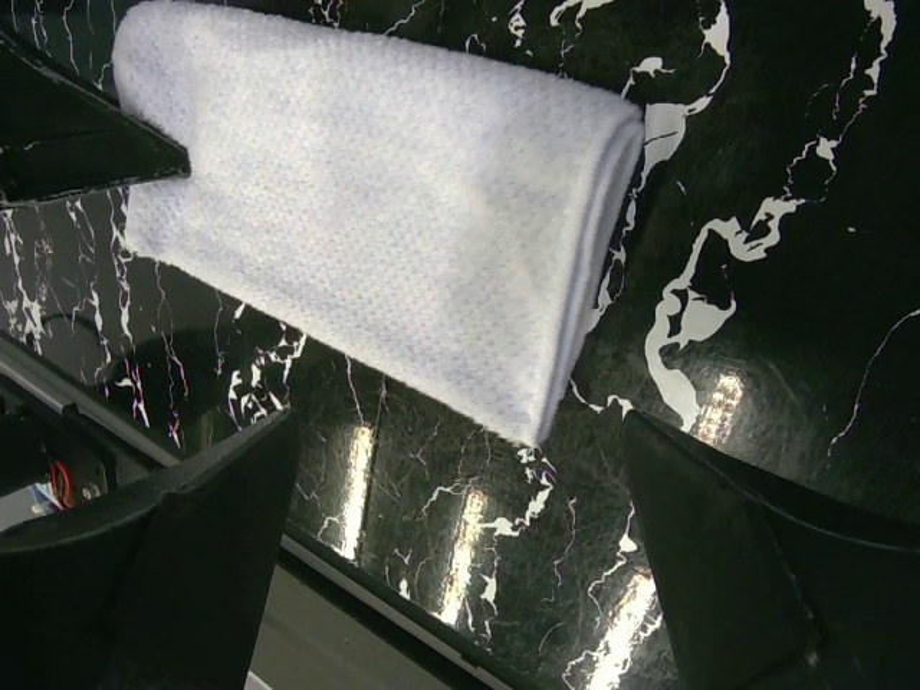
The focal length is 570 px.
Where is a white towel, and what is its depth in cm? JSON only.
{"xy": [410, 200], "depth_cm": 21.1}
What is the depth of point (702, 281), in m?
0.184
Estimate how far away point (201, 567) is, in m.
0.095
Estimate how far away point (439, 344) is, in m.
0.223
